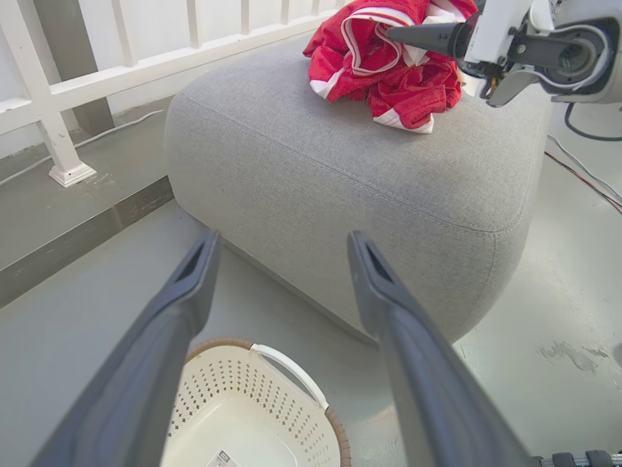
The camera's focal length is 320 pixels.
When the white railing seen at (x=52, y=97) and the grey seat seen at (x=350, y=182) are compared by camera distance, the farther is the white railing.
